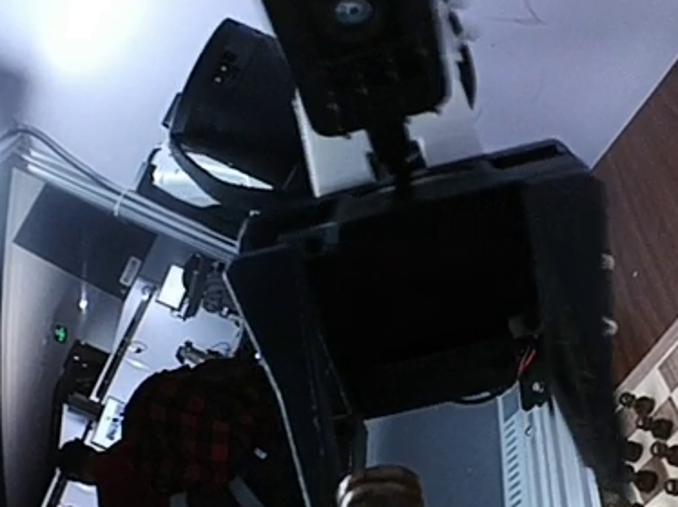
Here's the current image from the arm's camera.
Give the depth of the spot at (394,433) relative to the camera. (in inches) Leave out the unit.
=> 37.3
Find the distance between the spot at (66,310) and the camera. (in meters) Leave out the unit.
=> 2.428
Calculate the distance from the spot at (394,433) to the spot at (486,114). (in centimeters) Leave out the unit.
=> 51.7
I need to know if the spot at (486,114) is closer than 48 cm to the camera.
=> nope
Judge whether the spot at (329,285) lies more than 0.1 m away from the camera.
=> yep
